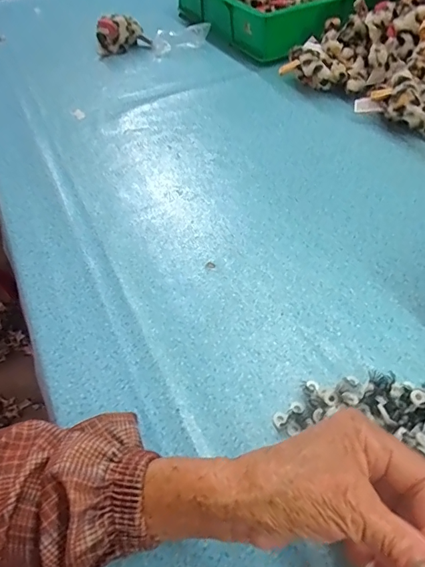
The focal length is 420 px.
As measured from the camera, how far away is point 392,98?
555mm

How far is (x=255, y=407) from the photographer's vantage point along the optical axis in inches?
13.31

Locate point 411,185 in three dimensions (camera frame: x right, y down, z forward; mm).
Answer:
(240, -118, 507)

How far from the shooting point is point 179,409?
338 millimetres

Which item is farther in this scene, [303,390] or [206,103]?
[206,103]

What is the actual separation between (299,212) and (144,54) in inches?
21.93

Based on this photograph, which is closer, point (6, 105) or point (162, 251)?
point (162, 251)

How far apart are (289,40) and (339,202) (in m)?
0.414

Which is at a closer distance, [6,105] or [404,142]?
[404,142]

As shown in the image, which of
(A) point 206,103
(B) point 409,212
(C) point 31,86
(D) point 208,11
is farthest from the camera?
(D) point 208,11

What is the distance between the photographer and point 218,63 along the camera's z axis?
765 millimetres

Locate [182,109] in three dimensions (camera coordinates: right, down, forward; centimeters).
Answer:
(-4.6, -27.1, 65.8)

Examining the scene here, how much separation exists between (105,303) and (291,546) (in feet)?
0.846

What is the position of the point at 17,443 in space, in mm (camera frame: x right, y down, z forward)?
(-131, 107, 281)

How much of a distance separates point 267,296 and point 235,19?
0.625 m

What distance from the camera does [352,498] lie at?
0.206 m

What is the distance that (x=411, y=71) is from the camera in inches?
22.76

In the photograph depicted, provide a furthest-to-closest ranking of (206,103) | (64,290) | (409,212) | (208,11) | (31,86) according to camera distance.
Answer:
(208,11)
(31,86)
(206,103)
(409,212)
(64,290)

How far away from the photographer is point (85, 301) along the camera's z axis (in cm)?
41.6

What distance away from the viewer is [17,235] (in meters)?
0.487

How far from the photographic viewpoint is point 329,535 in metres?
0.207

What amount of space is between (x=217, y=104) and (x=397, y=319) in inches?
18.01

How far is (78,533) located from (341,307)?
0.281m
